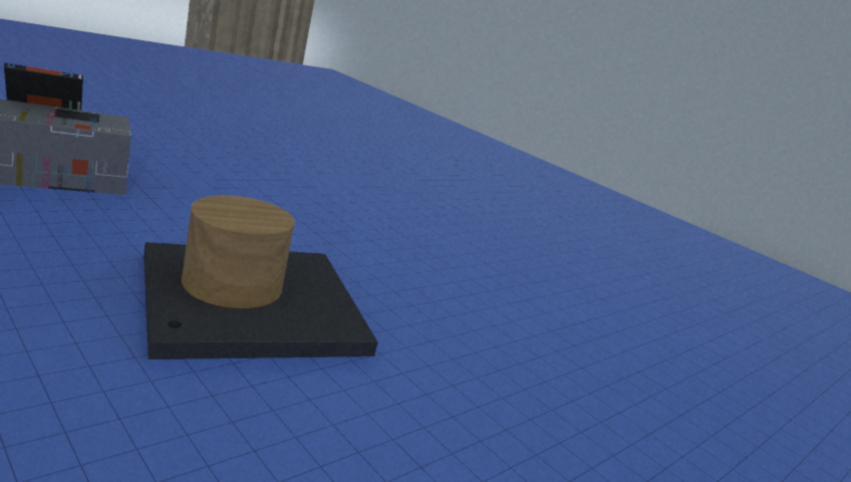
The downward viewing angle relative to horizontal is 20°.
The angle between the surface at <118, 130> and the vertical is 89°.
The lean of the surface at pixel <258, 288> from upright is 0°.
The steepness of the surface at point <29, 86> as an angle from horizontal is 55°.
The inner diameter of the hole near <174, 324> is 7 millimeters.
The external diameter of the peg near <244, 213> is 54 millimeters.
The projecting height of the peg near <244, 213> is 43 millimeters.
